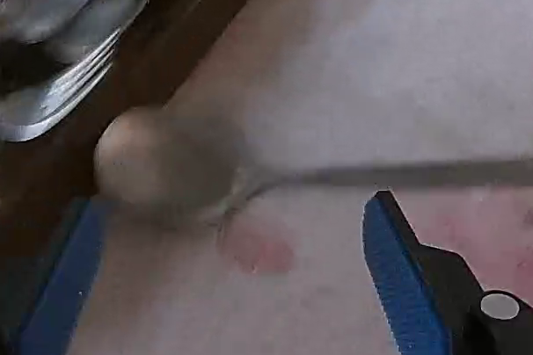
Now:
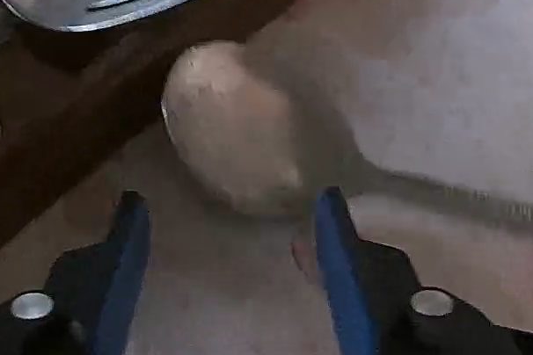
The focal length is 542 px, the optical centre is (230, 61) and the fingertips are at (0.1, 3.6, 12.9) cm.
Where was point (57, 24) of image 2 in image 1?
[21, 135]
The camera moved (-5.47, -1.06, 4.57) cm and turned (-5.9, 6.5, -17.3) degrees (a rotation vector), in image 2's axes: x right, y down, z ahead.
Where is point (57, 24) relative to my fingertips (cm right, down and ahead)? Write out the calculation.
Match in image 1: (21, 135)
Lens distortion: too large to triangulate
Depth ≈ 14.0 cm
Right of the camera = (x - centre x) × depth / focal length = (57 - 230) × 14.0 / 542 = -4.5 cm
Down from the camera = (y - centre y) × depth / focal length = (24 - 61) × 14.0 / 542 = -1.0 cm
From the fingertips = (right, down, depth) - fingertips = (-4.5, -1.0, 14.0) - (0.1, 3.6, 12.9) = (-4.6, -4.6, 1.1) cm
Between the fingers? no
